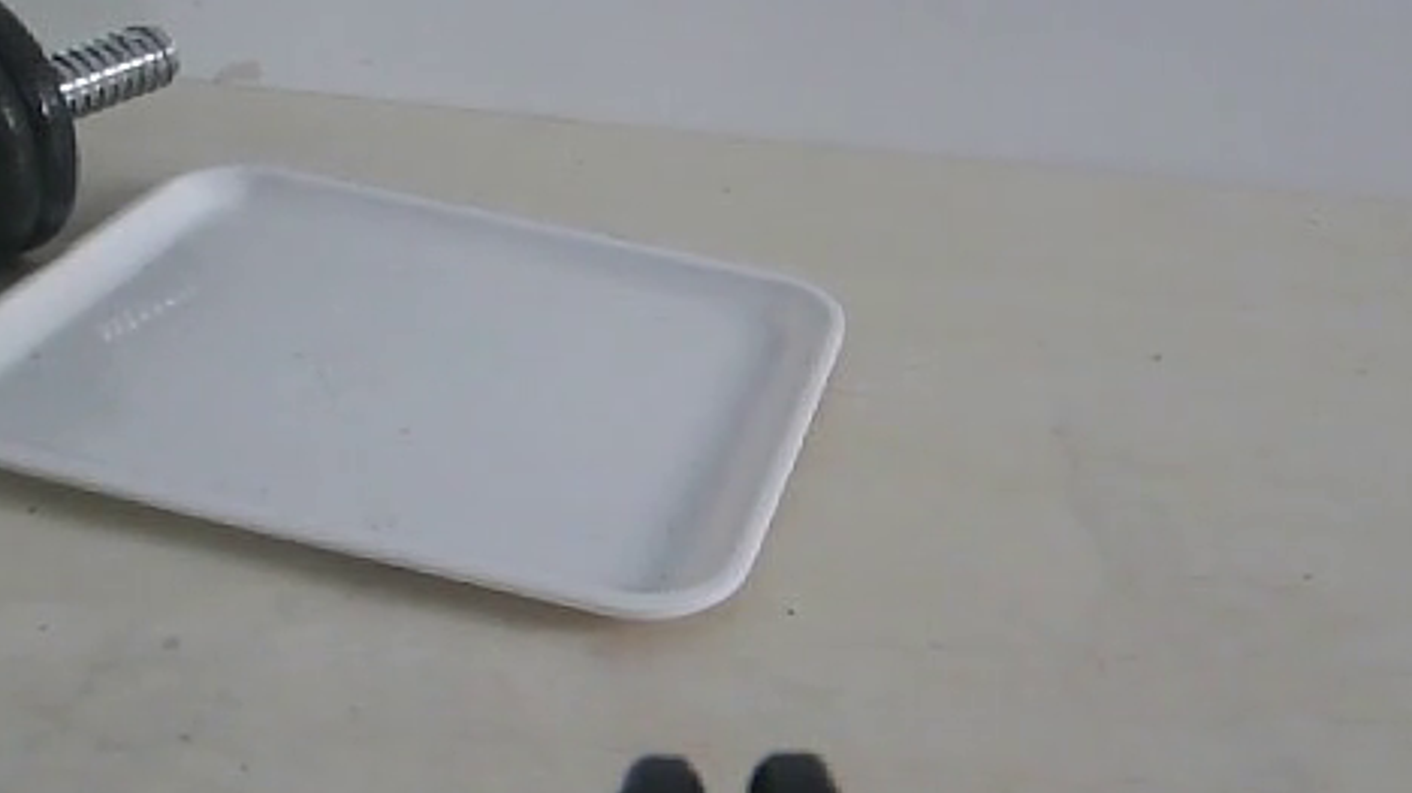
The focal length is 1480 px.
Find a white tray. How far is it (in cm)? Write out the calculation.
Position in the image: (550, 414)
Edges: (8, 295), (792, 467)
Span in pixels = sqrt((792 - 8)^2 + (467 - 295)^2) = 803 px
Actual span: about 26.2 cm
Depth = focal length * actual span / span in pixels = 1480 * 26.2 / 803 = 48.3 cm
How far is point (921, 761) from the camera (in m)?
0.365
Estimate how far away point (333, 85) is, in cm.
66.6
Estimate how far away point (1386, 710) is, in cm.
39.8
